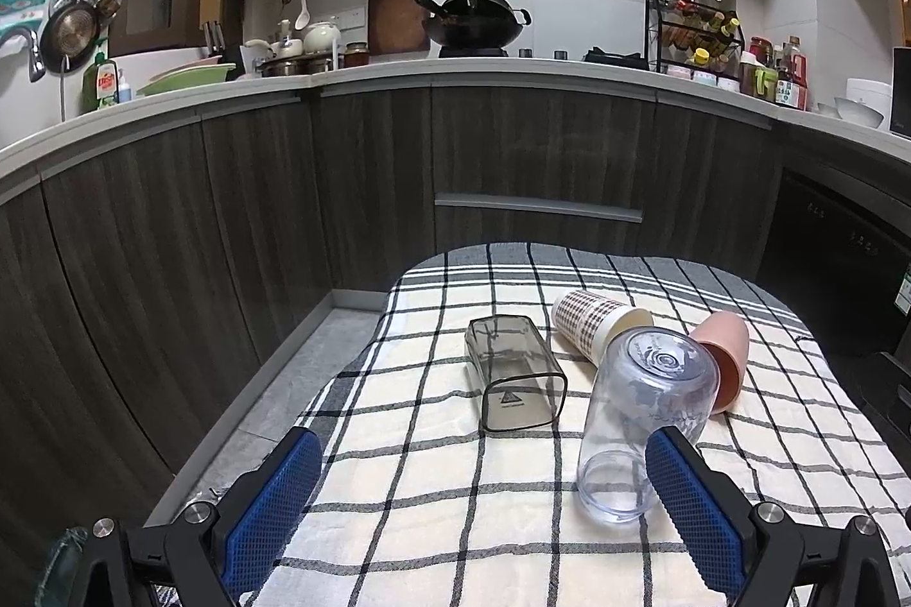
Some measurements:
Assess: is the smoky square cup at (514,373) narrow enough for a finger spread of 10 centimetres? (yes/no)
yes

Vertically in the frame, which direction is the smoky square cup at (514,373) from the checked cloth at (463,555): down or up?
up

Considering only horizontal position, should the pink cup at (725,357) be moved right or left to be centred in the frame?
left

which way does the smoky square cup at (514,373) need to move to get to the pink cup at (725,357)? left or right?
right

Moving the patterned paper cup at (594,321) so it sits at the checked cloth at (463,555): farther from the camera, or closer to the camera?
closer

